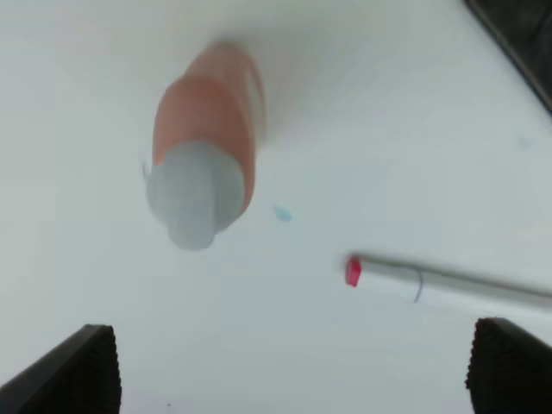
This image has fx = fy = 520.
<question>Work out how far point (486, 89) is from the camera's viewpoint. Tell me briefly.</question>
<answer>About 25.8 cm.</answer>
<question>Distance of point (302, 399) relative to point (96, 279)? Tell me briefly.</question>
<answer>~15.1 cm</answer>
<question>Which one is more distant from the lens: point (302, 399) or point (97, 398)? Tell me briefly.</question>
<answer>Point (302, 399) is more distant.</answer>
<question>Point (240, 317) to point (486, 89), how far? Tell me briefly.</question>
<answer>Approximately 18.5 cm.</answer>
